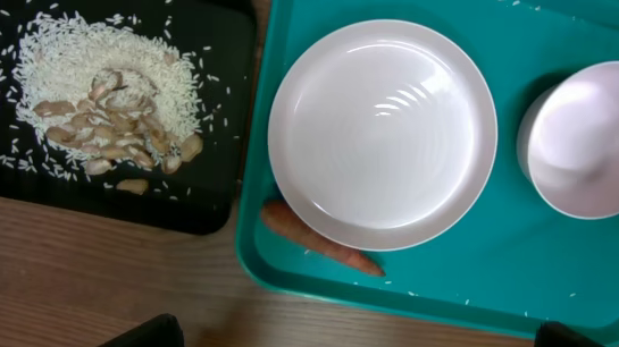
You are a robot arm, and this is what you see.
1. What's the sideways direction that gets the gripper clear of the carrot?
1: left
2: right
2
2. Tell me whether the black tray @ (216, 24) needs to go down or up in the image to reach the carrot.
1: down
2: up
1
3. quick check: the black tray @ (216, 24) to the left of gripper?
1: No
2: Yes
2
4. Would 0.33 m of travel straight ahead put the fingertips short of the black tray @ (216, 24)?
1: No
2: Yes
1
